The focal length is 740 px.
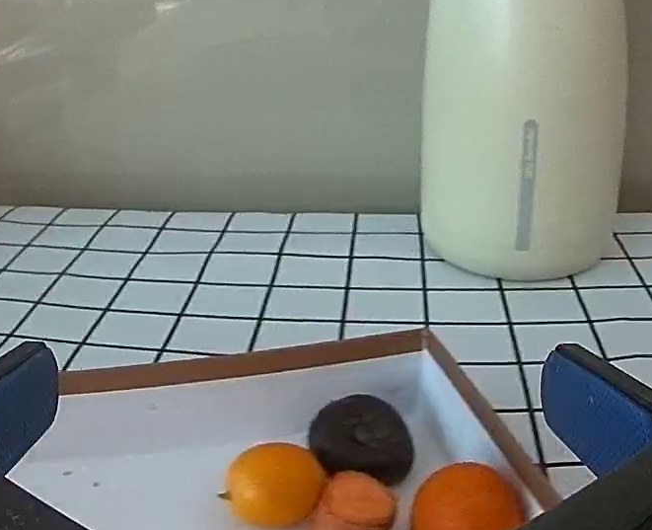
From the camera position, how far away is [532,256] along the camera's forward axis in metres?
0.440

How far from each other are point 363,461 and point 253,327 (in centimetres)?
15.1

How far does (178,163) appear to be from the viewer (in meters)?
0.594

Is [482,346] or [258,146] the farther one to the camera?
[258,146]

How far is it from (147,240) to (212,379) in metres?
0.244

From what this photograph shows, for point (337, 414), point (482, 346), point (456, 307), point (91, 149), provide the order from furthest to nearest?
1. point (91, 149)
2. point (456, 307)
3. point (482, 346)
4. point (337, 414)

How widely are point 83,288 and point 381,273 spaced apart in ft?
0.626

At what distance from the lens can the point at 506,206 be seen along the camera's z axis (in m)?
0.429

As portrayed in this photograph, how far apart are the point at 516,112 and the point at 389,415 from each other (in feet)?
0.652

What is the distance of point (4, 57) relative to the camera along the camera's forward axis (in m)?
0.571

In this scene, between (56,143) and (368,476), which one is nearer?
(368,476)

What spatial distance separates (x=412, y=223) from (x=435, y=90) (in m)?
0.126

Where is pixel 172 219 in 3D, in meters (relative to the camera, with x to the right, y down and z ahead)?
(-0.118, -0.034, 0.560)

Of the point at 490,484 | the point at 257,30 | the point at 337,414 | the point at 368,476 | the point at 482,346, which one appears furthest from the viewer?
the point at 257,30

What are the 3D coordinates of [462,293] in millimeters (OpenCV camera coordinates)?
(82, 18, 445)

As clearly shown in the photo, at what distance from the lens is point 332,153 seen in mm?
578

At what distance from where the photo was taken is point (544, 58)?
394 mm

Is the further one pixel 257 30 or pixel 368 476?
pixel 257 30

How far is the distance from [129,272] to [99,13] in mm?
224

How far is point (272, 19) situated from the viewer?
0.538 metres

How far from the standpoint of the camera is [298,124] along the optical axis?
57.1 centimetres

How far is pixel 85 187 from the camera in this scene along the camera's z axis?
612 millimetres

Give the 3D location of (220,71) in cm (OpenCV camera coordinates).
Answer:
(-8.3, -15.0, 55.9)
